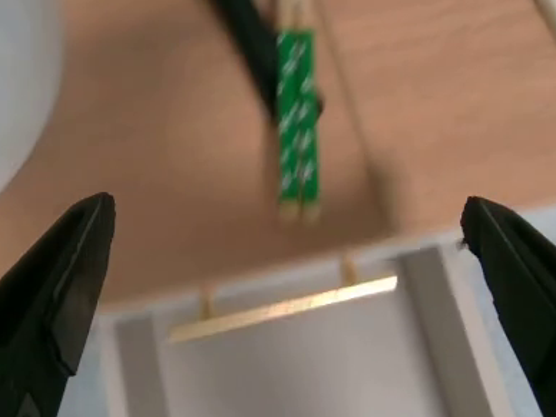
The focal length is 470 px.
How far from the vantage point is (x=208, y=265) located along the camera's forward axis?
195mm

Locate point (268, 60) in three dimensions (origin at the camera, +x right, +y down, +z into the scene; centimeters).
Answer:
(-0.4, -6.4, 20.7)

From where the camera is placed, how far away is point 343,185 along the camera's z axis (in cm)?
20.3

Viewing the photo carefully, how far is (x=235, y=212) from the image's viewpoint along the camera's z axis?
0.201 metres

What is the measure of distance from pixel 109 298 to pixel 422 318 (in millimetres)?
479

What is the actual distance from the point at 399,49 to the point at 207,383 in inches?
18.82

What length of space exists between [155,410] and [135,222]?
15.06 inches

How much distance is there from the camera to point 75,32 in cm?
22.4

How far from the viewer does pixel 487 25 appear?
22.4 cm

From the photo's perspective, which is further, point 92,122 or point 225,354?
point 225,354

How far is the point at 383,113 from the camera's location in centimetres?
21.2

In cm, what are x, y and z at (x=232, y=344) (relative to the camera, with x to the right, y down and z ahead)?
(-5.7, 17.1, 58.5)

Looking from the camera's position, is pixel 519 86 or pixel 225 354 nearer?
pixel 519 86

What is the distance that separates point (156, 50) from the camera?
22.3cm

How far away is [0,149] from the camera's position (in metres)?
0.182

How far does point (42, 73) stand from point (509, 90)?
201 millimetres

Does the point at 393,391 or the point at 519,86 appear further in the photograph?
the point at 393,391

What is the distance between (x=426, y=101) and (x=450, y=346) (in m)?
0.377

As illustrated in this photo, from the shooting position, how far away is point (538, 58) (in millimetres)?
217

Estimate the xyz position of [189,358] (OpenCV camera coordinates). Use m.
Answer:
(-0.110, 0.187, 0.578)

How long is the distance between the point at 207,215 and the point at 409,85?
0.354 feet
